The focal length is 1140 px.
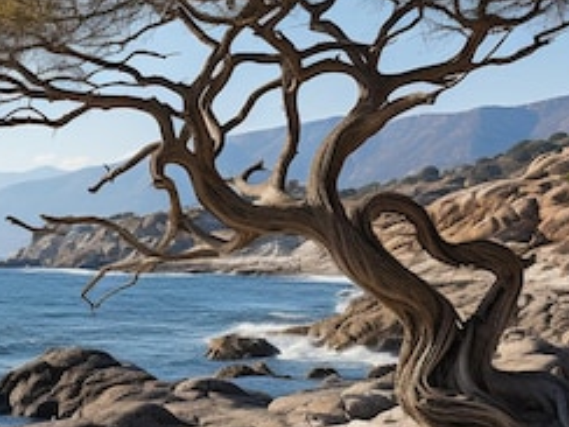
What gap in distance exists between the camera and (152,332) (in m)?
54.5

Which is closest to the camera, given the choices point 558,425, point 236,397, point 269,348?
point 558,425

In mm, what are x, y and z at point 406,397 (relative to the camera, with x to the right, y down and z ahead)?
(1189, 1816, 11504)

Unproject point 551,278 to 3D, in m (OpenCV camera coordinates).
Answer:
(10.34, 2.56, 46.40)

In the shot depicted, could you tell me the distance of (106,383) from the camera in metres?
26.1

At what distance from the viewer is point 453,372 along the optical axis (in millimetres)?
11409

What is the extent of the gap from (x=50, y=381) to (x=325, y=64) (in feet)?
59.6

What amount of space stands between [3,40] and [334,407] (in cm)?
821

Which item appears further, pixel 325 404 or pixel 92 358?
pixel 92 358

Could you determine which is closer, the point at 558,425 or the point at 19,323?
the point at 558,425

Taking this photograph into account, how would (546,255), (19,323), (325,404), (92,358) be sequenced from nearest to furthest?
(325,404)
(92,358)
(546,255)
(19,323)

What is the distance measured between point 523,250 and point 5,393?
30.6 metres

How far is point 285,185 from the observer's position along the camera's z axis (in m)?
12.1

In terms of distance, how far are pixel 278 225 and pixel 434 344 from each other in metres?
1.93

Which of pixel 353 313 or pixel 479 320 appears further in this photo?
pixel 353 313

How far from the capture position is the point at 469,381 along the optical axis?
11292 millimetres

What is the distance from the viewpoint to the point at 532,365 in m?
14.6

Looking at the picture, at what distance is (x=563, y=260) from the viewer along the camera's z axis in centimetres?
4967

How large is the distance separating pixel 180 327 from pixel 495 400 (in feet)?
152

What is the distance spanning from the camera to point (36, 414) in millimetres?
26714

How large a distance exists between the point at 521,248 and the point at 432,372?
43400 millimetres

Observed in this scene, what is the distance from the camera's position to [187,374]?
37.8 meters

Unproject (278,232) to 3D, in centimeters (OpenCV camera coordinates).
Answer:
(-7, 19, 1145)
